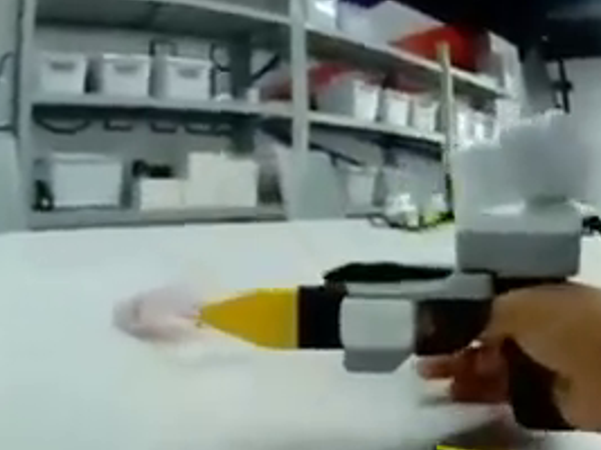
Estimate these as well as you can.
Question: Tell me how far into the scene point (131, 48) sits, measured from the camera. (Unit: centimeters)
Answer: 273.0 centimeters

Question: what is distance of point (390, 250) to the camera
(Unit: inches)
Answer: 33.3 inches

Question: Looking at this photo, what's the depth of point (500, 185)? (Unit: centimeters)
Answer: 20.5 centimeters

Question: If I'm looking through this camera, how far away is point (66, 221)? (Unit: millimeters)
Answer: 2123 millimeters

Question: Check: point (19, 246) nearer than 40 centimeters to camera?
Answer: nope

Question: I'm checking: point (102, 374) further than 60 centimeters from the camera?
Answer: nope

